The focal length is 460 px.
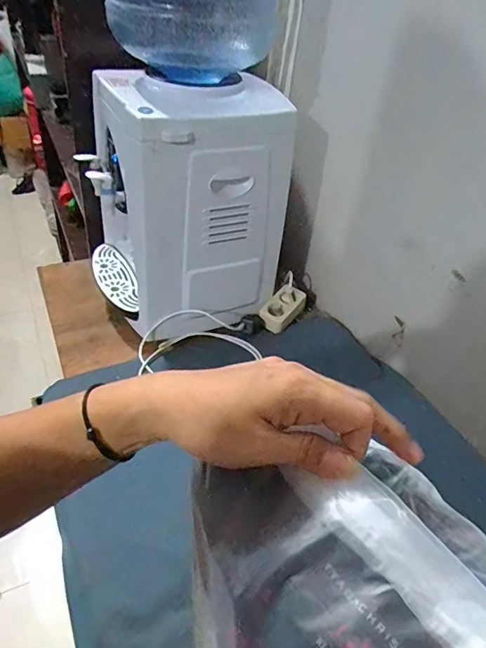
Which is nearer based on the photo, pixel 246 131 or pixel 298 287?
pixel 246 131

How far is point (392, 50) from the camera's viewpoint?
722 mm

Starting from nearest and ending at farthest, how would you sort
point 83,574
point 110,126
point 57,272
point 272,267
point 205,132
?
point 83,574
point 205,132
point 110,126
point 272,267
point 57,272

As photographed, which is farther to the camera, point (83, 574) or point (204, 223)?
point (204, 223)

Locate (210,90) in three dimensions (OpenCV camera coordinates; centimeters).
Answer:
(-5.3, -38.0, 74.9)

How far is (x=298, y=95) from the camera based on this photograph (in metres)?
0.93

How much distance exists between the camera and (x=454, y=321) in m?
0.71

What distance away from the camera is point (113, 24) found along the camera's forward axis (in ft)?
2.23

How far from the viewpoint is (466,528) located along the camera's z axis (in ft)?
0.91

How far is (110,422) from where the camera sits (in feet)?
0.85

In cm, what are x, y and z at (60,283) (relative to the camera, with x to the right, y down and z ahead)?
(-41.4, -9.2, 104.8)

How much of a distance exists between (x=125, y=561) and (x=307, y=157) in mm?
789

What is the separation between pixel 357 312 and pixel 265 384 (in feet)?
2.42

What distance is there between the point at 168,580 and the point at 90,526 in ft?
0.37

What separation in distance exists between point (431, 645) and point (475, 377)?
22.12 inches

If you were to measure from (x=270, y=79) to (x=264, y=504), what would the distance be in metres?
0.99

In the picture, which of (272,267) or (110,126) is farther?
(272,267)

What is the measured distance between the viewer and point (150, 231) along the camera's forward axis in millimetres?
792

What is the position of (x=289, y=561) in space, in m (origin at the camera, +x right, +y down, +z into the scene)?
(0.024, 0.120, 0.232)

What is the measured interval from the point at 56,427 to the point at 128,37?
0.65 m

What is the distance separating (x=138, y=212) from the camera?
778mm

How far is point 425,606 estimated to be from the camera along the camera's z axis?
0.21 meters

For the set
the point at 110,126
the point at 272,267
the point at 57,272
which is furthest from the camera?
the point at 57,272
